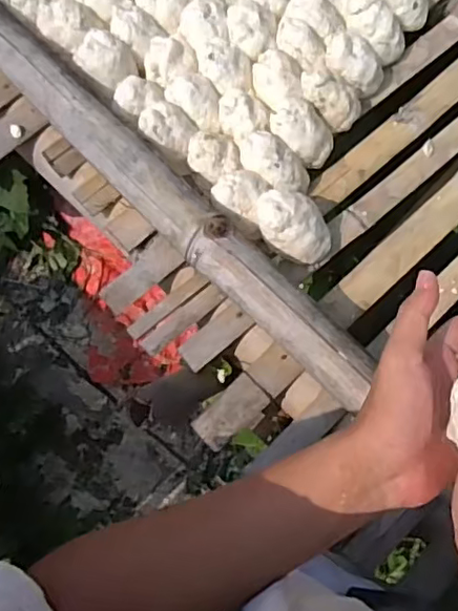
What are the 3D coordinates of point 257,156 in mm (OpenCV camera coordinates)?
(33, -168, 669)

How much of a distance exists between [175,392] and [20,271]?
105.7 cm

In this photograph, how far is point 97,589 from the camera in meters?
0.361

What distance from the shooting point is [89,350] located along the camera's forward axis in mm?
1488

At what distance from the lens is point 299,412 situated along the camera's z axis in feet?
2.145

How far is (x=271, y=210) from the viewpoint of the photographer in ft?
2.052

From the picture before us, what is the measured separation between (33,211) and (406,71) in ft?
3.187

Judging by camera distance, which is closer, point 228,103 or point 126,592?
point 126,592

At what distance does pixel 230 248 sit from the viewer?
23.69 inches

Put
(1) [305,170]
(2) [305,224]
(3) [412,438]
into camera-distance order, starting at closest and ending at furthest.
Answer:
(3) [412,438] → (2) [305,224] → (1) [305,170]

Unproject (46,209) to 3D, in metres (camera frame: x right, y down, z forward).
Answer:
(-0.434, -0.234, 1.470)

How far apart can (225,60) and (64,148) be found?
0.226 metres

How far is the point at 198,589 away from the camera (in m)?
0.373

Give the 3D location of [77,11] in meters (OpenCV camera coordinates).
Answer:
(-0.185, -0.363, 0.738)

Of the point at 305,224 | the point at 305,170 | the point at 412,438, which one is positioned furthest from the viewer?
the point at 305,170

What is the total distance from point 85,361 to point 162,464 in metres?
0.307

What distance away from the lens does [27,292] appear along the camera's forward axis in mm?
1546

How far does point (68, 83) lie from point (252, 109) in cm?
20.8

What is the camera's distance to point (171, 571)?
37.0 cm

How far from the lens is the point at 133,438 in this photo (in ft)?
4.728

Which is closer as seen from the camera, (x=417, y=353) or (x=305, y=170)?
(x=417, y=353)
